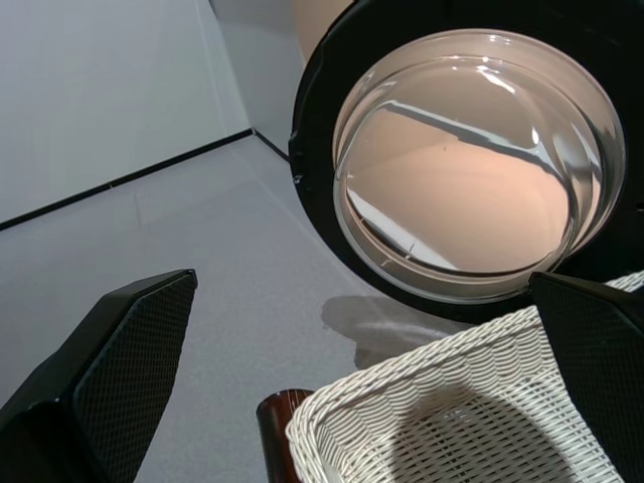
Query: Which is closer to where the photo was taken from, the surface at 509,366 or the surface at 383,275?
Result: surface at 509,366
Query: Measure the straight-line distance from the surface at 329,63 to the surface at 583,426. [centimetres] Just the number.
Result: 40.6
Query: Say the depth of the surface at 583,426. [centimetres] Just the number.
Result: 31.6
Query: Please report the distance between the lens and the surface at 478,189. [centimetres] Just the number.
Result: 38.5
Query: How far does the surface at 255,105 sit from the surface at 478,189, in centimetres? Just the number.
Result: 135.4
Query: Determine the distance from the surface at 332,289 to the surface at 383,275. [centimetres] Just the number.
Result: 48.7
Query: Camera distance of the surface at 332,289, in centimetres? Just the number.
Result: 94.2
